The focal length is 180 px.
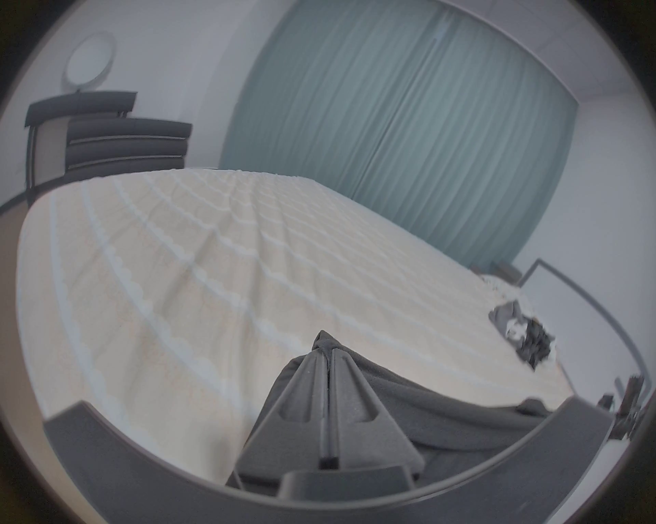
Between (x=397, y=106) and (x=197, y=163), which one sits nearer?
(x=397, y=106)

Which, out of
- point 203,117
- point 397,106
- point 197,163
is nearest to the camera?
point 397,106

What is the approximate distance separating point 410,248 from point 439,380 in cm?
64.3

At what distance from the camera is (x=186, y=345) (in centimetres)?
11.6

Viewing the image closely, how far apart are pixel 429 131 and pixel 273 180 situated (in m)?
1.339

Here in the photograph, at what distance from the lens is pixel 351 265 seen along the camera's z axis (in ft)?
1.183

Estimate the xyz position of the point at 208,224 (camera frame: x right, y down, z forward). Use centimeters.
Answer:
(-19.9, -6.3, 26.2)

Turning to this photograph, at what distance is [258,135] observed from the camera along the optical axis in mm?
1525

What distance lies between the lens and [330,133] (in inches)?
53.45

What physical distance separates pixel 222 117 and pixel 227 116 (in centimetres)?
5.9

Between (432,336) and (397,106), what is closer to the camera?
(432,336)

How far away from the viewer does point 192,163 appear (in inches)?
58.50

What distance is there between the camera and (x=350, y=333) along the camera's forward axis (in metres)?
0.212

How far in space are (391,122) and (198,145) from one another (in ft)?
6.262

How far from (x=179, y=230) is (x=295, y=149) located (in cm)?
164.1

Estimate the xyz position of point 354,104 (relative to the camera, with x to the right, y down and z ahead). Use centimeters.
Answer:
(24.0, -133.6, 118.8)

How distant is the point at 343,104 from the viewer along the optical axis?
1210 mm

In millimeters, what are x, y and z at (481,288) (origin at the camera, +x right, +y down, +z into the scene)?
(913, 154, 835)

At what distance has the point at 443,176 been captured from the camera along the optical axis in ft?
4.007

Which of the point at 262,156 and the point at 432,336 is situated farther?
the point at 262,156

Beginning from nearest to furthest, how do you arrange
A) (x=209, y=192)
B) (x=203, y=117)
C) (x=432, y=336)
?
(x=432, y=336)
(x=209, y=192)
(x=203, y=117)

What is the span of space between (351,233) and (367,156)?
1179mm

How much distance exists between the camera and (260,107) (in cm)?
137.5
